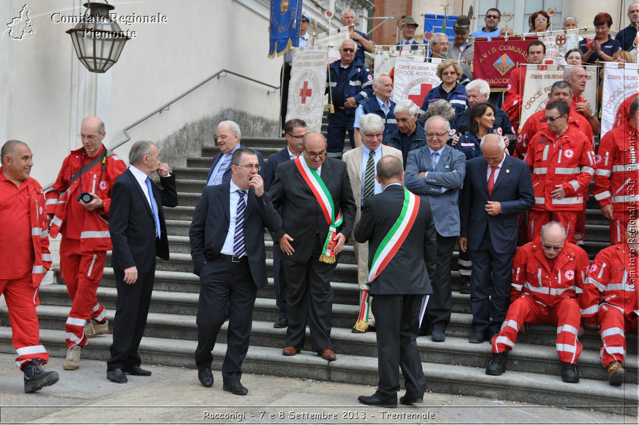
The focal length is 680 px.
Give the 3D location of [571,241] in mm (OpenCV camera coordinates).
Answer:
(2412, 275, 6508)

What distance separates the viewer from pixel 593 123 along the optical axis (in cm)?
812

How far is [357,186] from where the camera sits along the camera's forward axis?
6914mm

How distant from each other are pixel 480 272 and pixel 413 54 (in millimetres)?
5954

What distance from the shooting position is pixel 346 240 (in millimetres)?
6297

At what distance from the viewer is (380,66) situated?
1121cm

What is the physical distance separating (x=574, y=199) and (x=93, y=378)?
4687 mm

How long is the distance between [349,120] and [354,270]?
2757mm

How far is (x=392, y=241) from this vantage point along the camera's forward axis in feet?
17.3

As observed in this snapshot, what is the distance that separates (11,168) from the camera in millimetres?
5637

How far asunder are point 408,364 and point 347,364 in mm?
907

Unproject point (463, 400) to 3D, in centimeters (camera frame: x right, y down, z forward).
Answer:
(118, 153, 557)

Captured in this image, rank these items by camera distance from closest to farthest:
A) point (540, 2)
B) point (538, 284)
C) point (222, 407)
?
1. point (222, 407)
2. point (538, 284)
3. point (540, 2)

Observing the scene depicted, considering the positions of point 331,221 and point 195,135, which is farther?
point 195,135

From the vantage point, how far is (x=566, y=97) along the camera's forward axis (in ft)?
23.7

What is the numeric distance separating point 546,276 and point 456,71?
10.5 ft

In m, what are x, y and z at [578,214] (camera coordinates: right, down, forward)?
(2.59, 0.02, 6.79)

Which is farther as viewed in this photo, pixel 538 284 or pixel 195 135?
pixel 195 135

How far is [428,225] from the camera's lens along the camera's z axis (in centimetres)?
541

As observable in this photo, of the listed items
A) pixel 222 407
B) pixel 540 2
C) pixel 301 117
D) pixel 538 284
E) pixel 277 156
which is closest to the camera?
pixel 222 407

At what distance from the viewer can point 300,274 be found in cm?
624

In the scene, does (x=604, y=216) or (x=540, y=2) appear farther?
(x=540, y=2)

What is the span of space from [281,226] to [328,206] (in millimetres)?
637
